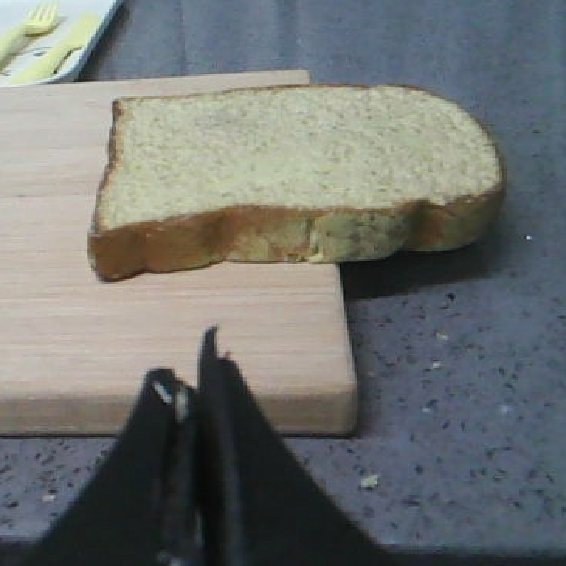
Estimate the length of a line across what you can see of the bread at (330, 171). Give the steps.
True size ~ 14.1 cm
Edge pixels: (97, 190), (499, 158)
Size in the image = sqrt((499 - 97)**2 + (190 - 158)**2) = 403 px
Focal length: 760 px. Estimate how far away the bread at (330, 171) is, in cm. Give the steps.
Depth = focal length * true size / size in the image = 760 * 14.1 / 403 = 26.6 cm
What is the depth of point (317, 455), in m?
0.197
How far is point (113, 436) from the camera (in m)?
0.209
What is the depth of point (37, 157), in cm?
33.5
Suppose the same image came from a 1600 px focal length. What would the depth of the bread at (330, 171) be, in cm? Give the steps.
Depth = focal length * true size / size in the image = 1600 * 14.1 / 403 = 56.0 cm
